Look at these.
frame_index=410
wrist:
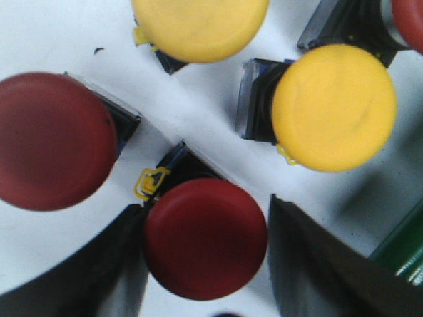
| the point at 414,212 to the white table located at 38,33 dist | 174 millimetres |
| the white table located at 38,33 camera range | 156 millimetres |
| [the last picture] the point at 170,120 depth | 172 millimetres |
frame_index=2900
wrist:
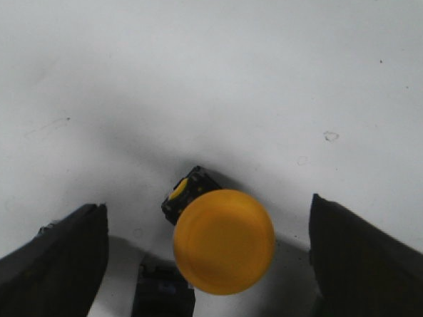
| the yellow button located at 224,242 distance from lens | 131 millimetres |
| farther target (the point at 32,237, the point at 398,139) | The point at 398,139 |
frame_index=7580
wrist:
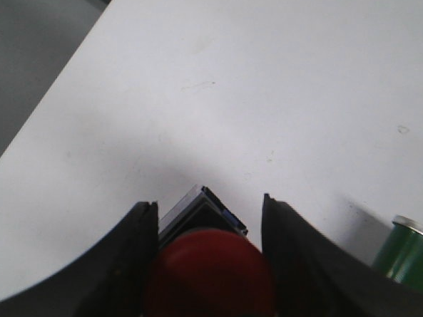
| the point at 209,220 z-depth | 154 millimetres |
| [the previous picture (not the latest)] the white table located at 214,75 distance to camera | 202 millimetres |
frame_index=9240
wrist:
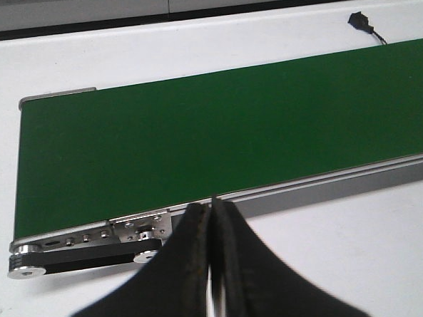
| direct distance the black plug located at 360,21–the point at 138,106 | 382 millimetres |
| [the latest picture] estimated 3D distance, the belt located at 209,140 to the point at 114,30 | 289 millimetres |
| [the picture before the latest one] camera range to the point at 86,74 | 238 millimetres |
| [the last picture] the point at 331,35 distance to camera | 533 millimetres |
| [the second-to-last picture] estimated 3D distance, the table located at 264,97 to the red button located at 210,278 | 180 millimetres |
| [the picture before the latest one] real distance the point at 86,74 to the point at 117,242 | 177 millimetres |
